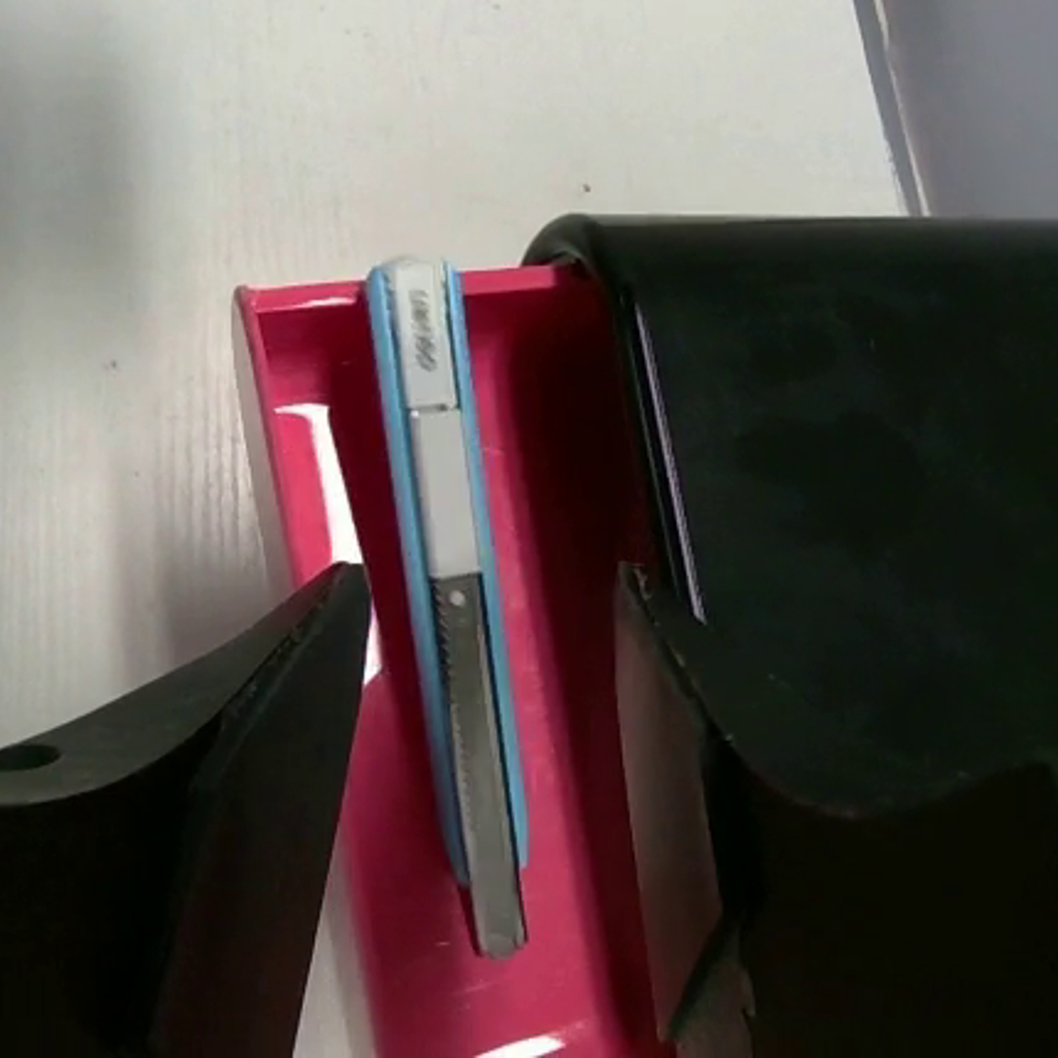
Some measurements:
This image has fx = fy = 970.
[INFO] the blue utility knife at x=417, y=296 width (real): 1.6 cm
[INFO] the blue utility knife at x=417, y=296 overall length: 12.9 cm
